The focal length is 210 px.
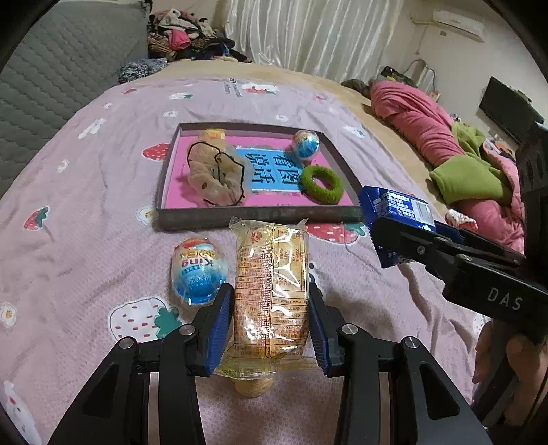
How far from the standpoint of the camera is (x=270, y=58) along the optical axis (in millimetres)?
1745

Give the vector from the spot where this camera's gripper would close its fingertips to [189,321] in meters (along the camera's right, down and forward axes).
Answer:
(-0.076, 0.047, 0.045)

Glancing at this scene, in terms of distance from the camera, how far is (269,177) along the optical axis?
0.330m

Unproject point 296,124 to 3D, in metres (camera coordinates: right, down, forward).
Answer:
(0.063, -0.271, 0.466)

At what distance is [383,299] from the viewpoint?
0.222 meters

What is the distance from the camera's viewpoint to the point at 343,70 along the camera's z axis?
81.59 inches

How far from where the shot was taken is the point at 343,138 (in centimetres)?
48.8

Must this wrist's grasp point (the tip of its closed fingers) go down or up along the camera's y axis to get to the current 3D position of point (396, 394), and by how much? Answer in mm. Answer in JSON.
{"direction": "down", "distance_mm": 23}

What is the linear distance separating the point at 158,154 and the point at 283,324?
35.5 centimetres

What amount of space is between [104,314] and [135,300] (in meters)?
0.039

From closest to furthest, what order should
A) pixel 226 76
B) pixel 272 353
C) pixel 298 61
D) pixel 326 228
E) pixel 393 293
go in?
pixel 272 353, pixel 393 293, pixel 326 228, pixel 226 76, pixel 298 61

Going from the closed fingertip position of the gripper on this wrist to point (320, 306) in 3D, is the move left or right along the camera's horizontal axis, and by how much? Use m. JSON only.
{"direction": "right", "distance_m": 0.025}

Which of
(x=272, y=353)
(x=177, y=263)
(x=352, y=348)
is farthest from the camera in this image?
(x=177, y=263)

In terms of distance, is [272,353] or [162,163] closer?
[272,353]

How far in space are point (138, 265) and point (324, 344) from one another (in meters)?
0.204

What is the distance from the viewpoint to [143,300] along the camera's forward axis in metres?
0.174

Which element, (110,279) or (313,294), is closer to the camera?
(313,294)

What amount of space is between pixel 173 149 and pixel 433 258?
0.362 m

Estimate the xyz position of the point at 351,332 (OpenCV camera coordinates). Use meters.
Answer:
(0.032, 0.040, 0.074)

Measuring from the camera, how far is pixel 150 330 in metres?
0.159

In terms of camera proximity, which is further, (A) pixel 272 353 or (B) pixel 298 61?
(B) pixel 298 61

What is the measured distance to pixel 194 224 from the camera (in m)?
0.245

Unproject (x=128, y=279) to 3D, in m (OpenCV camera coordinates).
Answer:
(-0.148, 0.047, 0.181)

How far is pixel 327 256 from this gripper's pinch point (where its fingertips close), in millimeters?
146

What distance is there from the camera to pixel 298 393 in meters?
0.149

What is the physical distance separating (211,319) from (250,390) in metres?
0.098

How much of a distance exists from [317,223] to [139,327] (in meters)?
0.256
